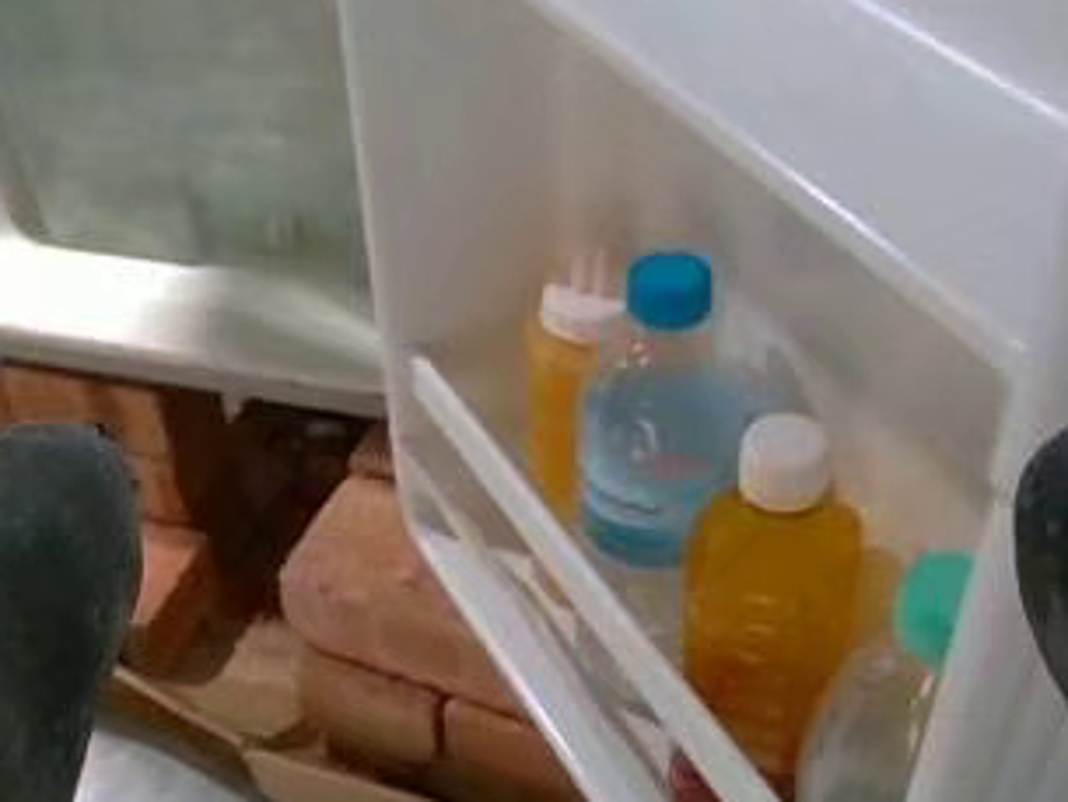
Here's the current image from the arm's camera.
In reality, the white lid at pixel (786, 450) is twenty-eight millimetres wide.
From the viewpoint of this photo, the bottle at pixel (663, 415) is five hundred five millimetres away.
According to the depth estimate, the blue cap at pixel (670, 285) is four hundred eighty-four millimetres from the camera.
